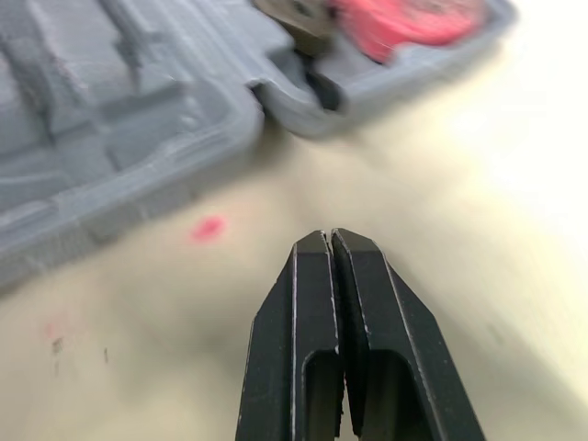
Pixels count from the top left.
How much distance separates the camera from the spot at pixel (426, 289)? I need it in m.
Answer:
It's roughly 0.104 m from the lens.
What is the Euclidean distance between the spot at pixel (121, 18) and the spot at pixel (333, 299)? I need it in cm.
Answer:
Close to 12.1 cm.
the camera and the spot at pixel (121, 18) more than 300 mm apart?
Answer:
no
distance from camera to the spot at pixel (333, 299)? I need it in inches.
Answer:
Roughly 2.6 in from the viewpoint.
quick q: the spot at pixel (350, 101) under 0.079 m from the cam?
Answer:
no
